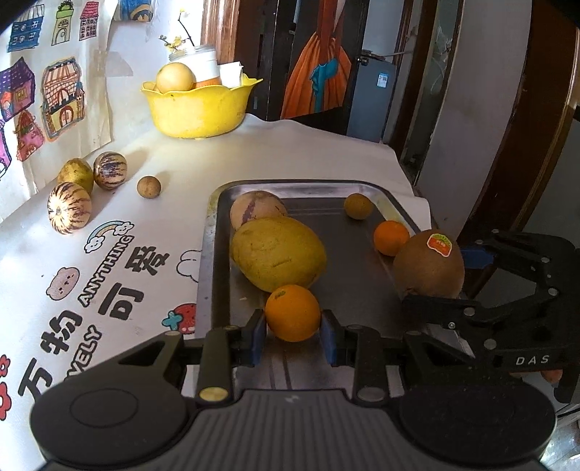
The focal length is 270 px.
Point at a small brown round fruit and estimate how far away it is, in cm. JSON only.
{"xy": [358, 205], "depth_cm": 26.4}
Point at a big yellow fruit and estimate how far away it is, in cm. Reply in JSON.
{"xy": [277, 254], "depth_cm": 16.6}
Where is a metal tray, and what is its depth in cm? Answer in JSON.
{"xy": [212, 254], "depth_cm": 20.4}
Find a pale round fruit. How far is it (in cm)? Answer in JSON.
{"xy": [175, 77], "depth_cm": 29.4}
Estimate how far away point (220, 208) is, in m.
0.256
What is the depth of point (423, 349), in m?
0.081
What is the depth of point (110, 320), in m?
0.156
